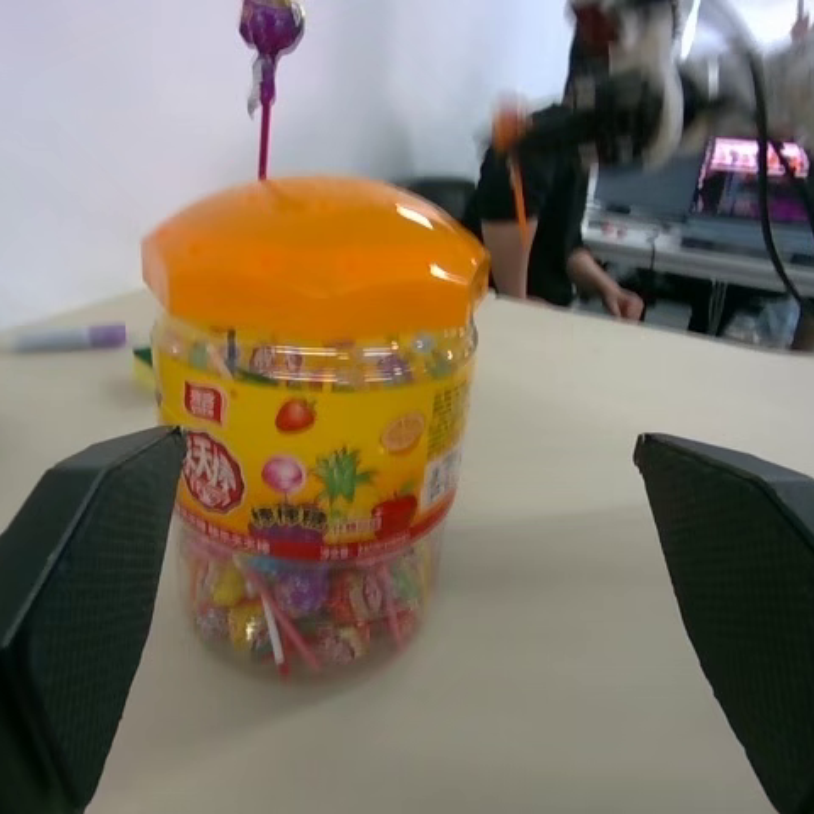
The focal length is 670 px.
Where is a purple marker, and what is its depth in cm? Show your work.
Location: (95, 338)
Edges: (12, 342), (125, 335)
Apparent size = sqrt((125 - 12)^2 + (342 - 335)^2) = 113 px
Physical size: about 9.4 cm
Depth = focal length * physical size / apparent size = 670 * 9.4 / 113 = 55.7 cm
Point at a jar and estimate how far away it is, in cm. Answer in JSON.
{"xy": [314, 334], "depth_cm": 19.7}
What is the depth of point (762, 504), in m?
0.072
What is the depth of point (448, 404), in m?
0.227
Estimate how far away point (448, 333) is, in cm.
21.8
